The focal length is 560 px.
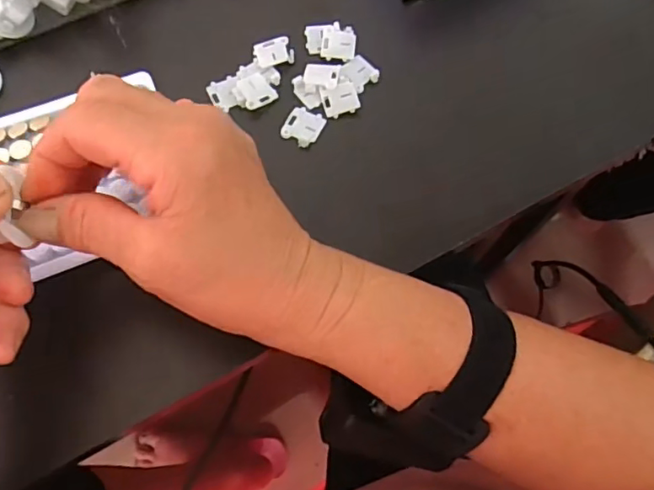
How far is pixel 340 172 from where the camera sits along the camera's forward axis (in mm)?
309

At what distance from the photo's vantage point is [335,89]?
32.0 cm

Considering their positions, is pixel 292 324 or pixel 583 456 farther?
pixel 583 456

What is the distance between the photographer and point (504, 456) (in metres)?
0.252

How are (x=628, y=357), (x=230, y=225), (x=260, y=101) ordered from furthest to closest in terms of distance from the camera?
(x=260, y=101), (x=628, y=357), (x=230, y=225)

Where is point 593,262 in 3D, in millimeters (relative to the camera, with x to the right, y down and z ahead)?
(496, 32, 1046)

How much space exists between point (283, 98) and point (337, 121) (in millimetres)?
35

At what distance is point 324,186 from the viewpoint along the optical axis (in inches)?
12.00

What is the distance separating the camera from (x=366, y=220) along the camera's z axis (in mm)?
298

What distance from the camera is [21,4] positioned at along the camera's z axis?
31.8cm

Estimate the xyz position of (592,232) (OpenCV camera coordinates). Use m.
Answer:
(0.491, -0.023, 1.037)

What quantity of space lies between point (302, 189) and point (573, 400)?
0.166 m

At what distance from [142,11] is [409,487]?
332mm

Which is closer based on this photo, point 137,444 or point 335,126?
point 335,126

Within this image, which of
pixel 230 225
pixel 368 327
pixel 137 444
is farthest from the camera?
pixel 137 444

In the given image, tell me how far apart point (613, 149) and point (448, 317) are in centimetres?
16.3

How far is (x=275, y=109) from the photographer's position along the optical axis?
322 mm

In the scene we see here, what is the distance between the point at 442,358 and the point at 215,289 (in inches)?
3.84

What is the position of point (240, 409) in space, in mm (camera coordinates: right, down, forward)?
(-134, 256, 872)

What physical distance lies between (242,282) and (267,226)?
2.4 cm

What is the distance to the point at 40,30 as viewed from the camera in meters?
0.336

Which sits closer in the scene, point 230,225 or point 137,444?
point 230,225

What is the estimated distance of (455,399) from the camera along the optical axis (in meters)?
0.243
